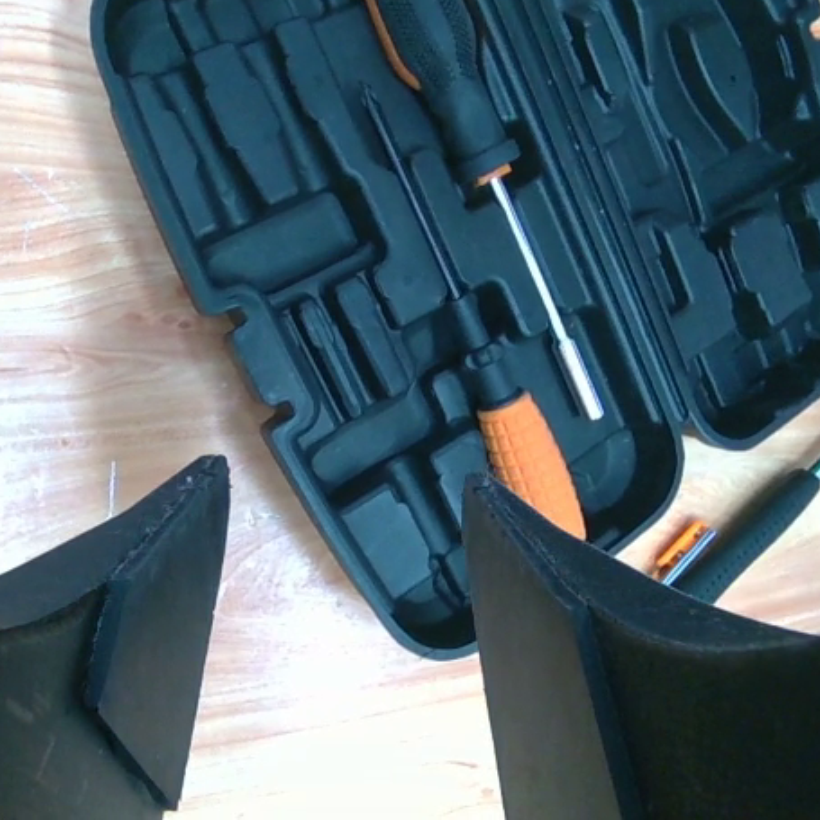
* **distance from fingertips to the big screwdriver seen at (417, 8):** 174 millimeters
* **lateral correction for the thin screwdriver seen at (525, 455):** right 64 millimeters
* **lateral move to align with the case seen at (692, 179):** right 149 millimeters
* **approach-axis distance from the fingertips to the thin screwdriver seen at (525, 455):** 66 millimeters
